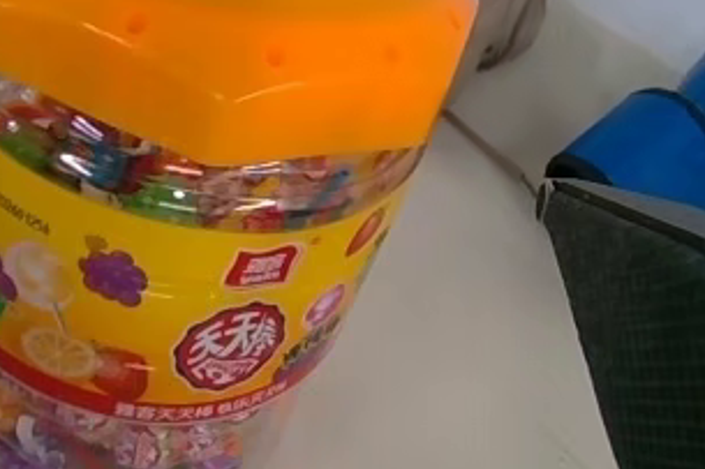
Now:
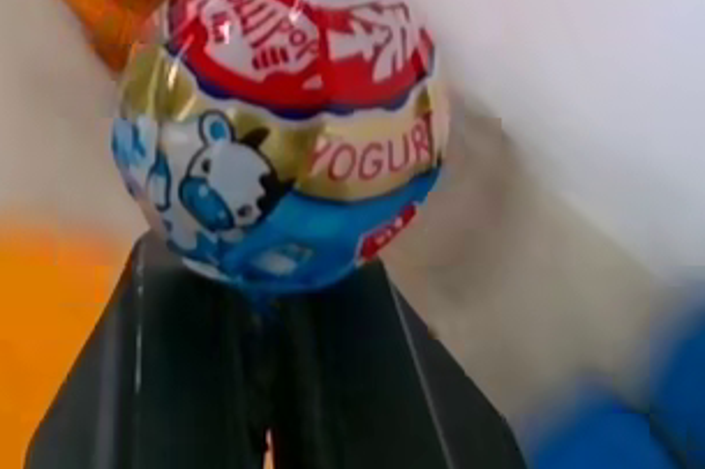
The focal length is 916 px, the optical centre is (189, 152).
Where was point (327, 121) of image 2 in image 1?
out of view
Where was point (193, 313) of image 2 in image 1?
on the gripper
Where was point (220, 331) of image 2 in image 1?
on the gripper
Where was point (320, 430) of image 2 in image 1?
on the gripper
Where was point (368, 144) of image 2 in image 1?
out of view
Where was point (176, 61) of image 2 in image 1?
moved
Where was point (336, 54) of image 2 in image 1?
out of view
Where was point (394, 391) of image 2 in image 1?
on the gripper
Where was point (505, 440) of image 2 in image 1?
on the gripper
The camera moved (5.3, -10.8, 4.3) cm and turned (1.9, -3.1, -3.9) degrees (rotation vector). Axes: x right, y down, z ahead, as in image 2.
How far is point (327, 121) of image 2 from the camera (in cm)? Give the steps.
In image 1: out of view, so can't triangulate
Estimated depth ≈ 6.5 cm
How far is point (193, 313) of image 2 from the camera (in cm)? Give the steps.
In image 1: it moves with the camera, so can't triangulate
Estimated depth ≈ 7.0 cm
